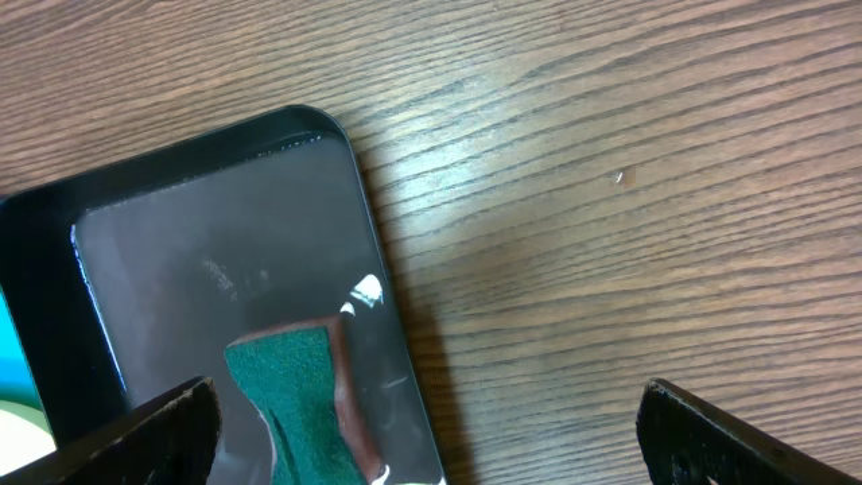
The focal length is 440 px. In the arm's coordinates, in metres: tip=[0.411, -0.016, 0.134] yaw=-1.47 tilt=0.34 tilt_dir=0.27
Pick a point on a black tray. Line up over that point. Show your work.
Black tray: pixel (205, 241)
Where the gripper would land: (443, 280)
Error right in the picture ≈ -0.132 m
Error up in the picture ≈ 0.020 m
Picture right, in the arm's axes = (cos(yaw), sin(yaw)) = (cos(-1.47), sin(-1.47)) = (0.101, -0.995)
Picture up, in the arm's axes = (-sin(yaw), cos(yaw)) = (0.995, 0.101)
Move = error right × picture right + error up × picture up = -0.132 × (0.101, -0.995) + 0.020 × (0.995, 0.101) = (0.007, 0.133) m
Target = tip + move = (0.411, -0.016) + (0.007, 0.133) = (0.418, 0.117) m
Distance to move = √(0.007² + 0.133²) = 0.133 m
Lined up before the move (within 0.02 m)? 0.133 ≥ 0.02, so no
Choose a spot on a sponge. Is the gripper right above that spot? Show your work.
Sponge: pixel (288, 365)
Where the gripper would land: (443, 280)
Error right in the picture ≈ -0.074 m
Error up in the picture ≈ -0.037 m
Picture right, in the arm's axes = (cos(yaw), sin(yaw)) = (cos(-1.47), sin(-1.47)) = (0.101, -0.995)
Picture up, in the arm's axes = (-sin(yaw), cos(yaw)) = (0.995, 0.101)
Move = error right × picture right + error up × picture up = -0.074 × (0.101, -0.995) + (-0.037) × (0.995, 0.101) = (-0.044, 0.070) m
Target = tip + move = (0.411, -0.016) + (-0.044, 0.070) = (0.367, 0.054) m
Distance to move = √((-0.044)² + 0.070²) = 0.083 m
Lined up (within 0.02 m)? 0.083 ≥ 0.02, so no
